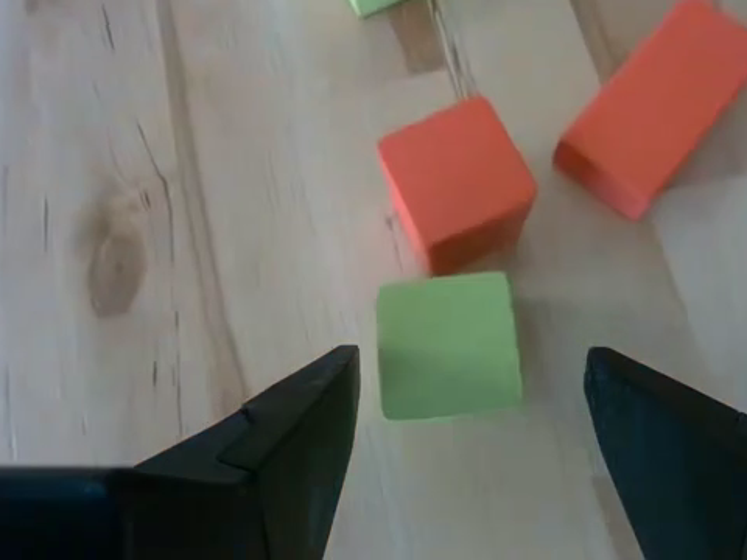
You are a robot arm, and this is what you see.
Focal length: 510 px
(1) Should the end effector go left or right so it's aligned with the orange-red bar at (662, 103)? Tell me briefly.
Solution: That's right.
(2) Gripper-frame vertical error to the orange-red cube at (459, 181) (cm)? No need to be exact. Tell me briefly.
Solution: Jog 4 centimeters up.
(3) vertical offset, wrist-cam image, gripper line to the orange-red bar at (662, 103)
(Unit: cm) No need to be exact. Tell me briefly.
Solution: Should be 6 centimeters up.
(4) How deep is the orange-red cube at (459, 181) relative to the fingertips, in the gripper's pointing direction (cm)? No need to be exact. Tell me briefly.
Solution: Estimated 2 centimeters.
